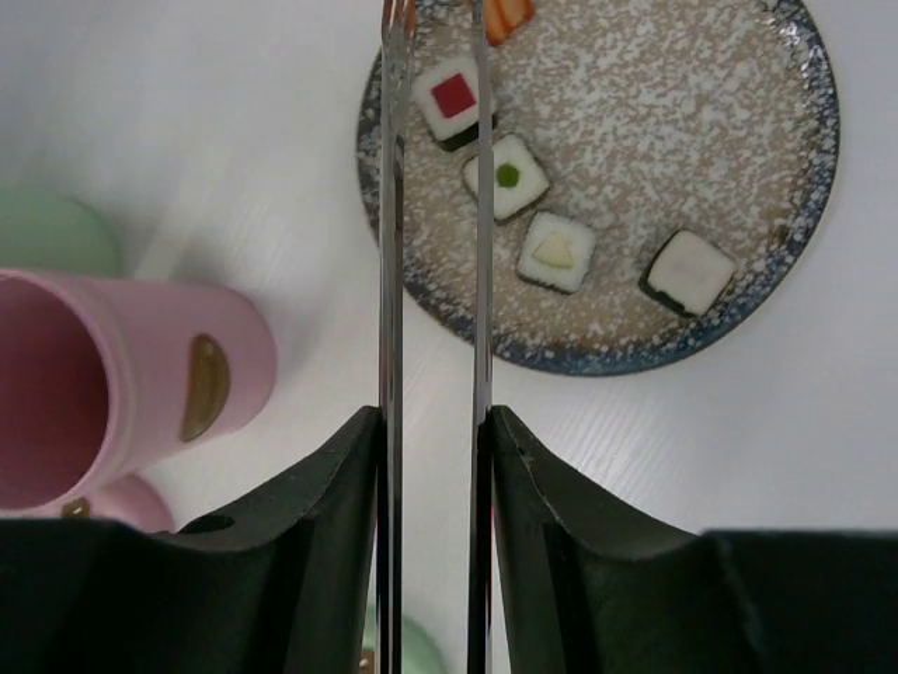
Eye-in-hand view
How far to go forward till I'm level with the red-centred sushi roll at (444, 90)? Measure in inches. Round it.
Around 9 inches
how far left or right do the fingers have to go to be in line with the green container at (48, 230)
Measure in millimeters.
Left 244 millimeters
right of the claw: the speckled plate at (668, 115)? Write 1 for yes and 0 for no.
1
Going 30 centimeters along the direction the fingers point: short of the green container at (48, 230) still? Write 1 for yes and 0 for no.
0
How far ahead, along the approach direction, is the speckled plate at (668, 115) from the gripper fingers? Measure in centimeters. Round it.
Around 23 centimeters
